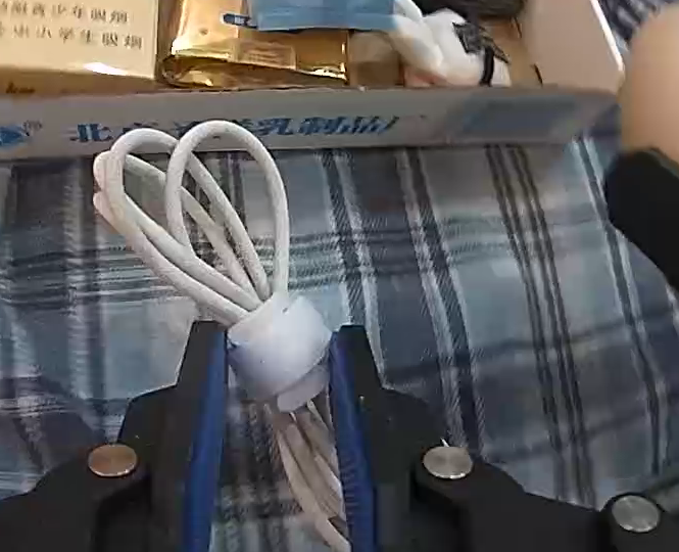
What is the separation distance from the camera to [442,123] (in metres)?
0.185

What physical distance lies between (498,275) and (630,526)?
12.7 centimetres

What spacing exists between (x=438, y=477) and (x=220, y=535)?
8.5cm

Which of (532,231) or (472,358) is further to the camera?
(532,231)

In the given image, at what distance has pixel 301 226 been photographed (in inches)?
7.16

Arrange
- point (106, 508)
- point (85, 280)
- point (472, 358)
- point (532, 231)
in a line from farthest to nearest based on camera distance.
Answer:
point (532, 231)
point (472, 358)
point (85, 280)
point (106, 508)

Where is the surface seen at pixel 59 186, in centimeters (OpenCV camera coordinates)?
(-7.9, -2.4, 16.4)

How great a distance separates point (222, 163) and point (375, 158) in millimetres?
49

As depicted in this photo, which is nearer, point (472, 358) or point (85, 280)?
point (85, 280)

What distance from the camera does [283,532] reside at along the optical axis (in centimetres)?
15.0

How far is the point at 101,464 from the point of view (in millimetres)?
79

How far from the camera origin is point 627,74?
0.404ft

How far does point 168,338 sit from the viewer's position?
0.527 ft

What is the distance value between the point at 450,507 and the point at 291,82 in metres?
0.135

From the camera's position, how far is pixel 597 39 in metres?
0.194

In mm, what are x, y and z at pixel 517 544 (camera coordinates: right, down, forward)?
(22, 33, 70)

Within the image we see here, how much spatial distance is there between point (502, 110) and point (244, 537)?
0.142 meters

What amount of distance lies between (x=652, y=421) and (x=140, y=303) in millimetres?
166

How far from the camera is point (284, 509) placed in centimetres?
15.3

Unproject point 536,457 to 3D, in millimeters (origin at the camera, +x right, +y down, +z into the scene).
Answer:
(59, 55, 177)

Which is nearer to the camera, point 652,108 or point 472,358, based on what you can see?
point 652,108

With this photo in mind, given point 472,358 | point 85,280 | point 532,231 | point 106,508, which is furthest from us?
point 532,231

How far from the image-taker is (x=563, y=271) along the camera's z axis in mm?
202
